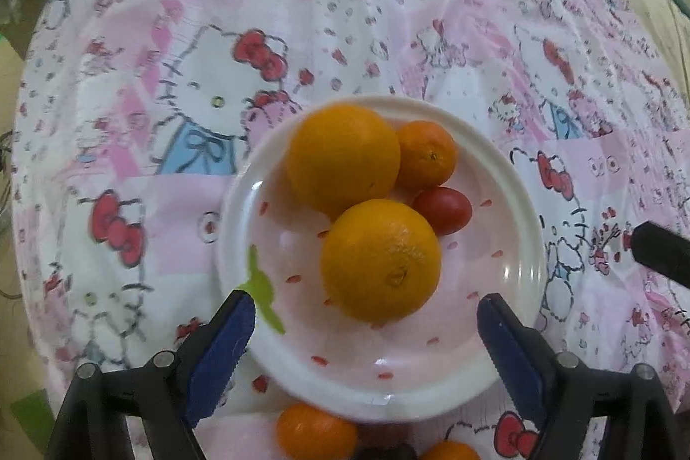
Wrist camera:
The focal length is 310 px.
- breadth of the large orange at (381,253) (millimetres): 58
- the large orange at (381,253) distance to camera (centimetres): 13
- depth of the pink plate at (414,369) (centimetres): 16
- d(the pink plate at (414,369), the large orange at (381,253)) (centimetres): 8
